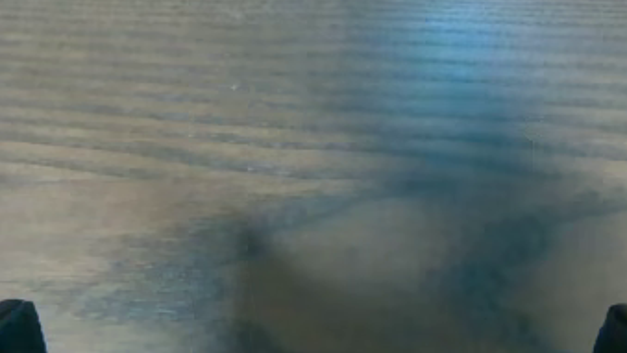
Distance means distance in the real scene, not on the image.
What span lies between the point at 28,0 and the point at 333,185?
0.143 m

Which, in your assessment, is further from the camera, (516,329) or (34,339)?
(516,329)

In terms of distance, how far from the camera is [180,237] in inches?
7.67

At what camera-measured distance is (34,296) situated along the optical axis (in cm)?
19.1

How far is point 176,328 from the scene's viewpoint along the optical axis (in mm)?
186

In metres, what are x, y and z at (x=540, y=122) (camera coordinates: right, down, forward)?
(0.077, -0.018, 0.202)

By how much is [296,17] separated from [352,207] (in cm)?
7.7

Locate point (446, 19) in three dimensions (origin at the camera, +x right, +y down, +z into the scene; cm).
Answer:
(4.9, -5.8, 21.8)

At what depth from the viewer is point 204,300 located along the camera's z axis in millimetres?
188

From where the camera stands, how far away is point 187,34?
221 mm

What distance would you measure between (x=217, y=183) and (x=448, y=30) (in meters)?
0.100

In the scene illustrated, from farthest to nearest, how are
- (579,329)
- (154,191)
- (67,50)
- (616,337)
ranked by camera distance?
(67,50) → (154,191) → (579,329) → (616,337)

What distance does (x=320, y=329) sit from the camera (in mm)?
183

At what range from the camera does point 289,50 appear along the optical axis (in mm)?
217

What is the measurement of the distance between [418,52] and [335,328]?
0.327 ft

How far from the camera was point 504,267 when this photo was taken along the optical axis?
187 mm

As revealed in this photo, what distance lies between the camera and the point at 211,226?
196mm

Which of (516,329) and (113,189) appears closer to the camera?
(516,329)

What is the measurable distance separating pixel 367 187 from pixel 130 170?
0.262ft

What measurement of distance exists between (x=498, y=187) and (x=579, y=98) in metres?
0.045

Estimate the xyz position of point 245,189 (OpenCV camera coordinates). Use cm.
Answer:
(-2.3, 0.4, 20.0)

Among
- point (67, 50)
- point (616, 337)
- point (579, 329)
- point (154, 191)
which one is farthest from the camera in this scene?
point (67, 50)
